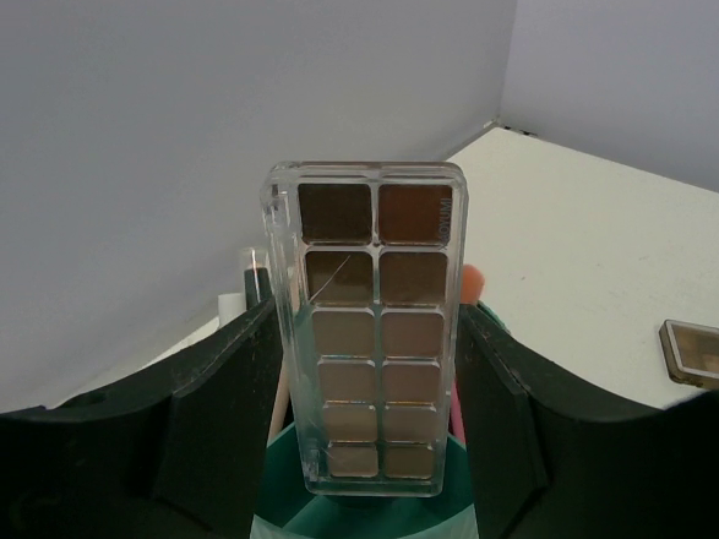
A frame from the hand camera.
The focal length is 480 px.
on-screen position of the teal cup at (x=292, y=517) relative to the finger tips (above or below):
below
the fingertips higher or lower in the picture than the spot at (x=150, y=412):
higher
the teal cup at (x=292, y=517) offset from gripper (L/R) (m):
left: 0.040
